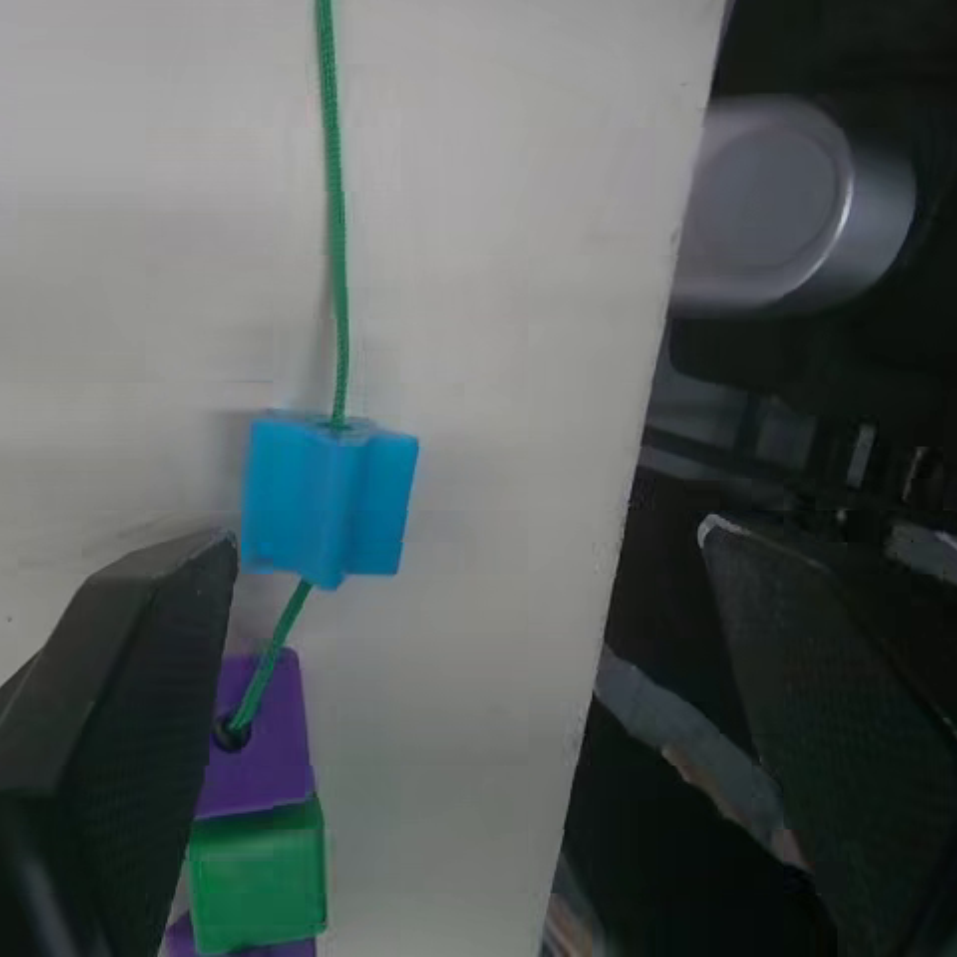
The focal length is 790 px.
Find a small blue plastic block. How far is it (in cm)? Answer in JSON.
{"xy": [327, 489], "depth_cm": 11.4}
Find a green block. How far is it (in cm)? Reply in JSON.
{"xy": [256, 866], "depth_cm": 12.7}
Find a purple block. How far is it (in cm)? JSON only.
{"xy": [256, 778], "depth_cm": 12.9}
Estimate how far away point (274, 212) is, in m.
0.122
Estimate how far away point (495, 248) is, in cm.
13.7
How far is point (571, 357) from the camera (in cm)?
14.9
